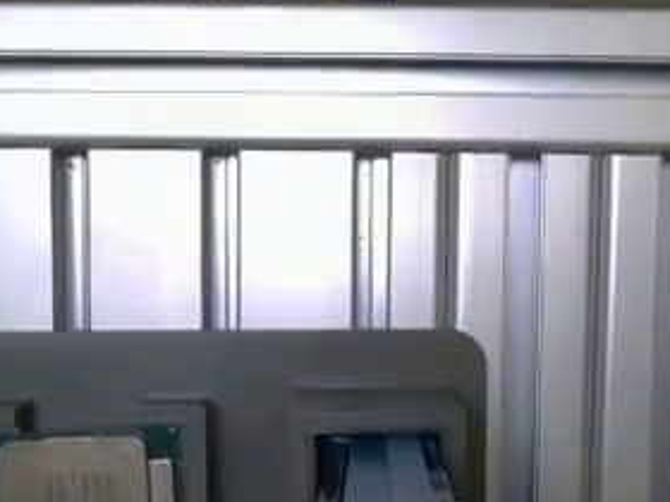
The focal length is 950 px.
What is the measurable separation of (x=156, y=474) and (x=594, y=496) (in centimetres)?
11.5

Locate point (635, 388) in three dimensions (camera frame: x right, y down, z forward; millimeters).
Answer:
(80, 37, 248)

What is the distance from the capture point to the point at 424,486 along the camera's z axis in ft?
0.601

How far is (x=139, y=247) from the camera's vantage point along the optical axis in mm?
250

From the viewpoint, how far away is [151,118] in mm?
250

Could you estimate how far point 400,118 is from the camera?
0.250 m

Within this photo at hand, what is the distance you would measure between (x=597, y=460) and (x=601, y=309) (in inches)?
1.59

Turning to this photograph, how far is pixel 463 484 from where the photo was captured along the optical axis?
0.779 ft

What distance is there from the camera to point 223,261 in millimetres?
250

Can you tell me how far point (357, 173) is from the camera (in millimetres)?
251

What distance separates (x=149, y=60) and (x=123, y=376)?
8.2 cm

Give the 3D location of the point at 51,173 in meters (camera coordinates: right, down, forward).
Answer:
(-0.074, -0.020, 0.251)

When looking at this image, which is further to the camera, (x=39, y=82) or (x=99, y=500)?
(x=39, y=82)

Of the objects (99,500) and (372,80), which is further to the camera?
(372,80)

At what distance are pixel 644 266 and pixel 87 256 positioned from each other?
147 millimetres

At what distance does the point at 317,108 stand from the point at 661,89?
9.0 cm

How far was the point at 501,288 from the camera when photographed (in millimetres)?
249

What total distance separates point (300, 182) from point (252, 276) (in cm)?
2.7

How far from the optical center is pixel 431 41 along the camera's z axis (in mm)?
250

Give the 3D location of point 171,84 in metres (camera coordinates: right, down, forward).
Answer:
(-0.042, -0.043, 0.252)
